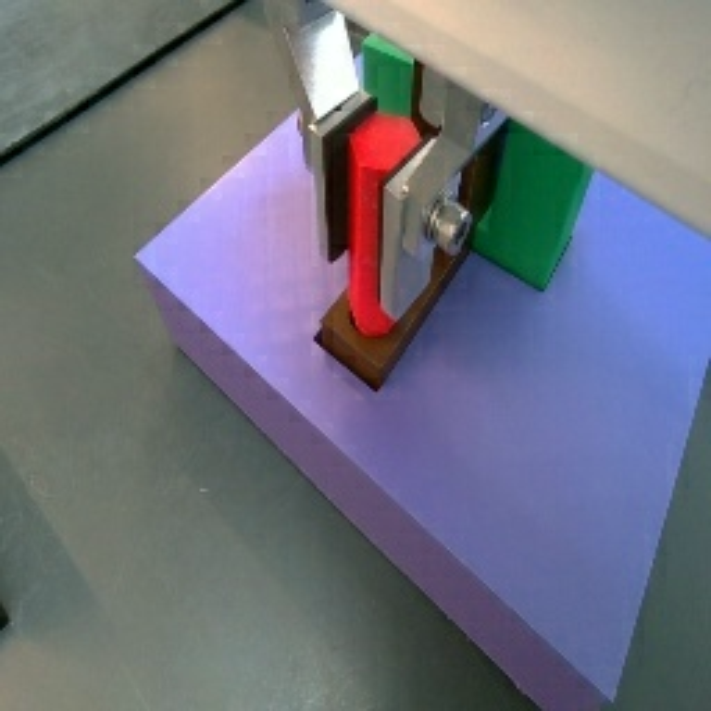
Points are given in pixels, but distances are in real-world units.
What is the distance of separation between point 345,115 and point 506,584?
4.78 inches

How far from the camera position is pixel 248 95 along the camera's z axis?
14.85 inches

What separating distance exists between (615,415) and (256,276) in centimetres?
15.4

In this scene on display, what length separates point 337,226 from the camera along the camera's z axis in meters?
0.153

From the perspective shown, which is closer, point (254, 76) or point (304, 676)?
point (304, 676)

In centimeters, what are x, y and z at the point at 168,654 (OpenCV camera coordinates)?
(-7.5, 9.4, 17.9)

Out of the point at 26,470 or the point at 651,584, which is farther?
the point at 26,470

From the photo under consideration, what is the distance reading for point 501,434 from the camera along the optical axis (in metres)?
0.158

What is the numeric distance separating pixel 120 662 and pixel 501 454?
16.6 cm

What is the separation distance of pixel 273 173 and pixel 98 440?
14.2cm

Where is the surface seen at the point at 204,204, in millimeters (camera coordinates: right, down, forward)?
(-75, -60, 227)

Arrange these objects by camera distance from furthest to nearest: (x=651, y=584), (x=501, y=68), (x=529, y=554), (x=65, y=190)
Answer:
(x=65, y=190), (x=651, y=584), (x=529, y=554), (x=501, y=68)

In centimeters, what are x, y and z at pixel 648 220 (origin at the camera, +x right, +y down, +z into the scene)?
(14.4, -4.8, 20.6)

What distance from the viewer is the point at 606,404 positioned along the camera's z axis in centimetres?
16.2

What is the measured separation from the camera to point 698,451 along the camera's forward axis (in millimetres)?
210

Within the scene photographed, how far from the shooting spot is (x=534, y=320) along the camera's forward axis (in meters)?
0.181

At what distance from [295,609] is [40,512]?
13.3 cm

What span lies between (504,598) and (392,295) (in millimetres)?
79

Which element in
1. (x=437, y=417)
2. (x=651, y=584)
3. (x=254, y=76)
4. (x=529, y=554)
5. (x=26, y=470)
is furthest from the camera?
(x=254, y=76)

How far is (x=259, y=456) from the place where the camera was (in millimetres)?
219

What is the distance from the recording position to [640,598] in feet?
0.430

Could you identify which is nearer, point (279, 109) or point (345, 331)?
point (345, 331)

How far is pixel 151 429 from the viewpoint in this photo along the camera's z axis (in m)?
0.229
